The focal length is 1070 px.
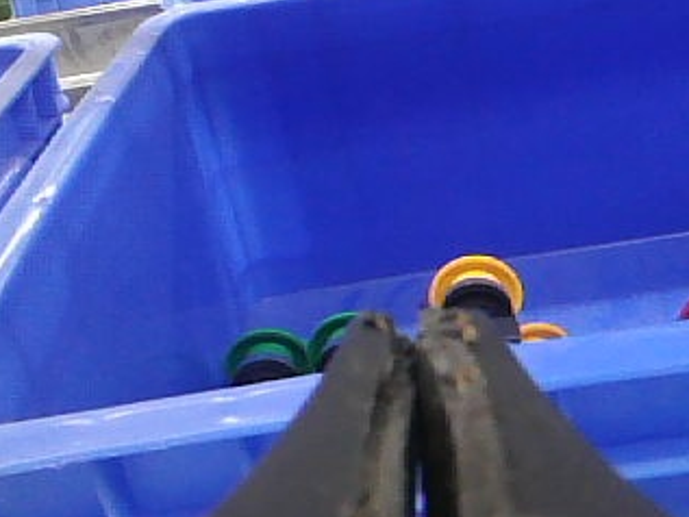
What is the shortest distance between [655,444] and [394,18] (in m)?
0.307

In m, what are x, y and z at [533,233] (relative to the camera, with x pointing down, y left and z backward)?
(-0.012, -0.096, -0.538)

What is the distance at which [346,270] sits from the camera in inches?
21.66

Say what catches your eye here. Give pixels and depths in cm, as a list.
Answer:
- blue crate (227, 452): 21.7 cm

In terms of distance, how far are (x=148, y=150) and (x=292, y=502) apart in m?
0.361

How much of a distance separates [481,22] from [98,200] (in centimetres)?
21.0

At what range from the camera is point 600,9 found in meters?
0.480

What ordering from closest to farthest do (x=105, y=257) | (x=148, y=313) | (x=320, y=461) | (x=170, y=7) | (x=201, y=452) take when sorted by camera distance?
(x=320, y=461), (x=201, y=452), (x=105, y=257), (x=148, y=313), (x=170, y=7)

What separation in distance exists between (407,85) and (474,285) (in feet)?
0.387

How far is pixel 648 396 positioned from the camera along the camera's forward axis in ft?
0.694

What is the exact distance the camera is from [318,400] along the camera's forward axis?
8.7cm

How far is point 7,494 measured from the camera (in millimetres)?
227

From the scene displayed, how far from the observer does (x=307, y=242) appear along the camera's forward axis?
54.2 centimetres

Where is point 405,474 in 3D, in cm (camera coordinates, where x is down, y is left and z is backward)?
(1.5, -0.4, -7.7)

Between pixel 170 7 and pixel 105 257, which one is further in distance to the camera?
pixel 170 7

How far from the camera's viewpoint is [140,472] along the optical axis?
221 millimetres

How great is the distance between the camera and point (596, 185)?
0.524 m
